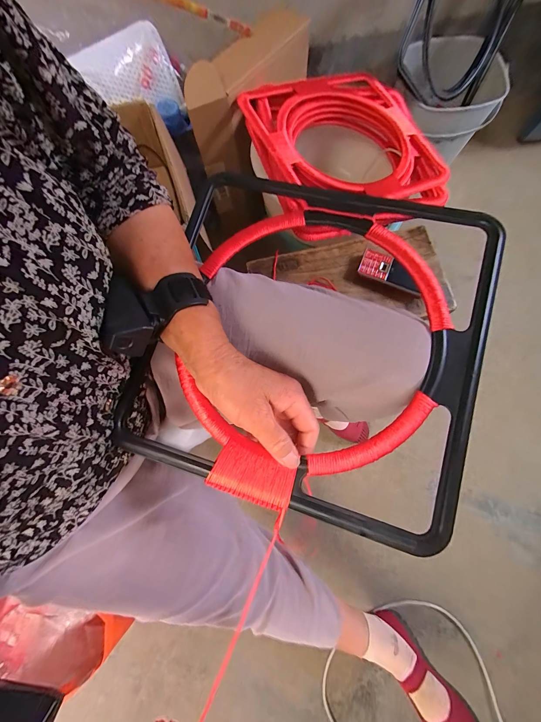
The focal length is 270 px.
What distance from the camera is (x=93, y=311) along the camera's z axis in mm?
205

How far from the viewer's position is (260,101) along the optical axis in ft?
1.84

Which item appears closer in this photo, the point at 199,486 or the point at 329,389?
the point at 329,389

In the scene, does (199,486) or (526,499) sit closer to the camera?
(199,486)

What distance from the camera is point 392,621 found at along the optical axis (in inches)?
23.98

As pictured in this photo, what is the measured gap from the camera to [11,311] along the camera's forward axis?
16.1 cm

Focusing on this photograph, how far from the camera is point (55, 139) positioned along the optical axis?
19.7 cm

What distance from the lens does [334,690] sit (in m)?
0.62

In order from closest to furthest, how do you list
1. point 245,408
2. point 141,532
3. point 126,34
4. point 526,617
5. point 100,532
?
point 245,408 < point 100,532 < point 141,532 < point 126,34 < point 526,617

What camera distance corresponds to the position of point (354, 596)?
65.2cm

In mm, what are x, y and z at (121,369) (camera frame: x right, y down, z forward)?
(-134, 8, 247)

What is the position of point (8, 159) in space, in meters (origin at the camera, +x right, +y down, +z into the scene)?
(-0.149, -0.114, 0.156)

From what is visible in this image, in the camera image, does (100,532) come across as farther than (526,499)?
No

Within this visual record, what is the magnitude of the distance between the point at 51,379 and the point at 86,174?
172 millimetres

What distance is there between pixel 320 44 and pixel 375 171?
0.38 meters

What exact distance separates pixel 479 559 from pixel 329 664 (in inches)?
17.37

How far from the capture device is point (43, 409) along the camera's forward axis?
0.632 ft

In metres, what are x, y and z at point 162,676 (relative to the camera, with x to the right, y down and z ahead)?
(-0.247, 0.722, 0.629)

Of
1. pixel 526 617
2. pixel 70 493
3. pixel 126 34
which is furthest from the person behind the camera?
pixel 526 617

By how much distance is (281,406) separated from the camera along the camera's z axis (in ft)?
0.80

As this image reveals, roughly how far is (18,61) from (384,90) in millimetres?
789

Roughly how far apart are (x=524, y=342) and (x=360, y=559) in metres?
0.77

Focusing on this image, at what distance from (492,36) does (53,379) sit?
46.74 inches
